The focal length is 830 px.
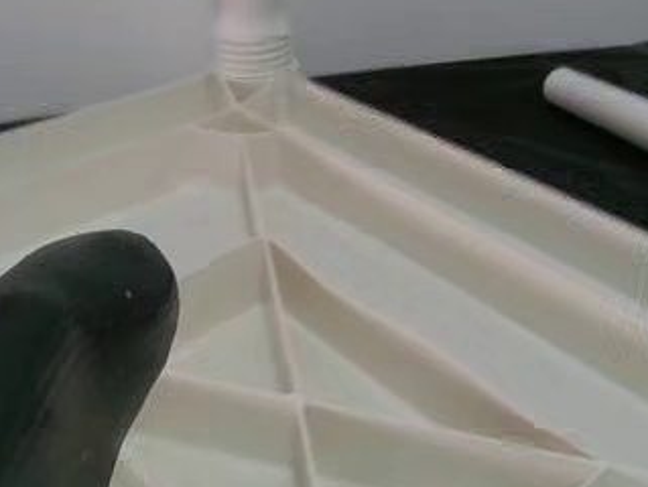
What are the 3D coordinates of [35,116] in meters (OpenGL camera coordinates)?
(-0.151, 0.067, -0.428)

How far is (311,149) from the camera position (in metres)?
0.41

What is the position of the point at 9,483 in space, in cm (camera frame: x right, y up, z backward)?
(-2.4, -1.8, -6.3)

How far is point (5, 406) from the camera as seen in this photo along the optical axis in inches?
2.53

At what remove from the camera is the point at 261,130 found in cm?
43.3

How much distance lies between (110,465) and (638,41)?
55.7 centimetres

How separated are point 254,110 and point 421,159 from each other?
91 millimetres

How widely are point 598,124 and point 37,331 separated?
50.2 centimetres

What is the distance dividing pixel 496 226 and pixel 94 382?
0.32m

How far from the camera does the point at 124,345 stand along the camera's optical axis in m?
0.09

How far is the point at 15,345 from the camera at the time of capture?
69 mm

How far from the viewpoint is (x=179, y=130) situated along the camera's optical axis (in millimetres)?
442

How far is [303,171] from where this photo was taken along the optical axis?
0.41 metres

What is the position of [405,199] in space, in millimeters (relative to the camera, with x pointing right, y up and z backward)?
(38, 21, -386)

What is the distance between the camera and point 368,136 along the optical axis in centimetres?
43.5

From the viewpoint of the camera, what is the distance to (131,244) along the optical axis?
0.323 feet

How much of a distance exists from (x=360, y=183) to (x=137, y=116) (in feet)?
0.42
